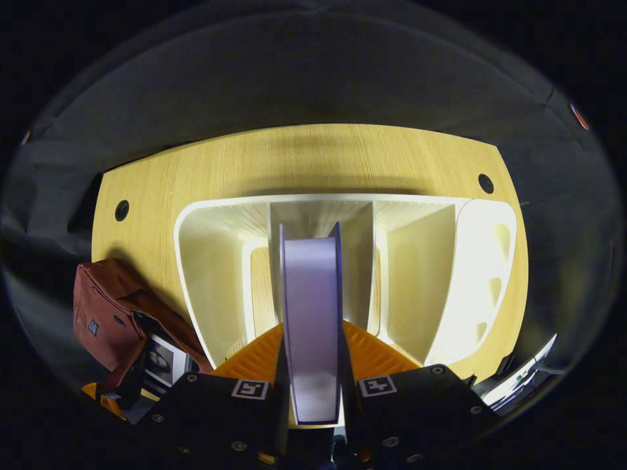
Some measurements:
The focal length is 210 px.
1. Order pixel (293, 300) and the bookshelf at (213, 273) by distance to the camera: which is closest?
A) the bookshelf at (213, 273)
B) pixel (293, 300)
B)
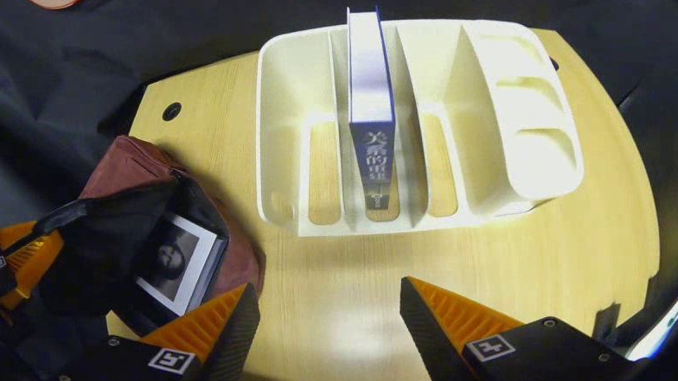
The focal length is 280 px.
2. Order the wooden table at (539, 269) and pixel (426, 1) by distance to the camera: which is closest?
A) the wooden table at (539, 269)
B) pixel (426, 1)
A)
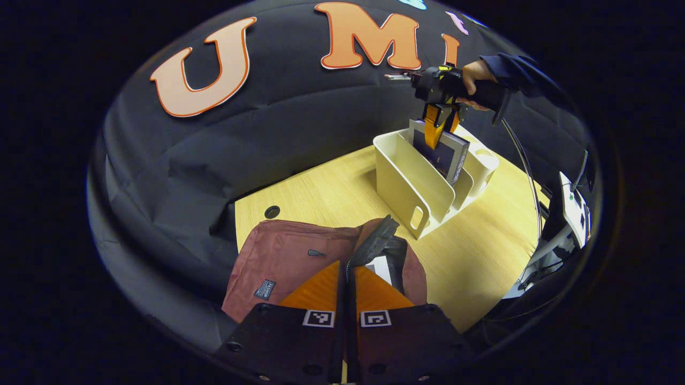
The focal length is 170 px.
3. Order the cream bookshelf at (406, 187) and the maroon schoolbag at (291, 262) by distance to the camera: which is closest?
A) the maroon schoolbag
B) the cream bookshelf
A)
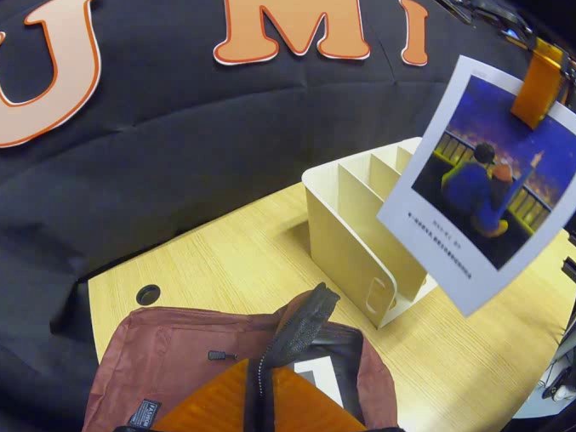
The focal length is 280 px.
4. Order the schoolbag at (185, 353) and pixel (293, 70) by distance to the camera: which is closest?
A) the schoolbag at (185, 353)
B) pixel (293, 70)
A)
